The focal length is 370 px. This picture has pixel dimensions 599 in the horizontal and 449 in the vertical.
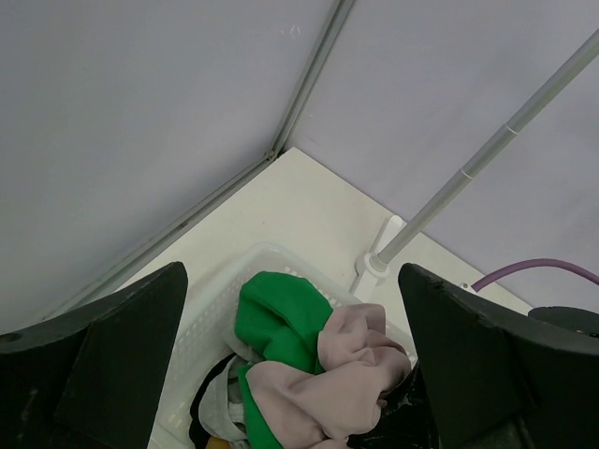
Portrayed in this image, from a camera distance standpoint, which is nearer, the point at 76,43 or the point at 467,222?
the point at 76,43

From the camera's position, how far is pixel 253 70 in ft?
1.759

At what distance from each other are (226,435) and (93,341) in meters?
0.311

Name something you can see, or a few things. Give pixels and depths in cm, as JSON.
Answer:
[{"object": "green garment", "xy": [281, 323], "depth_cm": 38.2}]

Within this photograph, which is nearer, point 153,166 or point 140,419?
point 140,419

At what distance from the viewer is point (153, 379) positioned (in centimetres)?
11.4

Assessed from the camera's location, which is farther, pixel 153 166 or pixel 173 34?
pixel 153 166

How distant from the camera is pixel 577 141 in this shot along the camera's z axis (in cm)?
63.4

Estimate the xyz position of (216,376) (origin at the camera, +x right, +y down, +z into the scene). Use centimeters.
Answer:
(-9.5, 16.7, 40.9)

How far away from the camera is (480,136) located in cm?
69.4

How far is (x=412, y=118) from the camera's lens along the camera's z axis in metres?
0.730

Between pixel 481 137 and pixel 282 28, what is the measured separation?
42.6 centimetres

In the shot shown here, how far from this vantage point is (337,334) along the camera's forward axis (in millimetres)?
350

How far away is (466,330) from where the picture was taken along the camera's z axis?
94 mm

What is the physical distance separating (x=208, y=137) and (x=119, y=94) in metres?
0.222

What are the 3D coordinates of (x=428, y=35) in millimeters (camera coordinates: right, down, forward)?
(226, -343, 643)

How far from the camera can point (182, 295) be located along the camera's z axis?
14.3 centimetres

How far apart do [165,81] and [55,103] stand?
4.85 inches
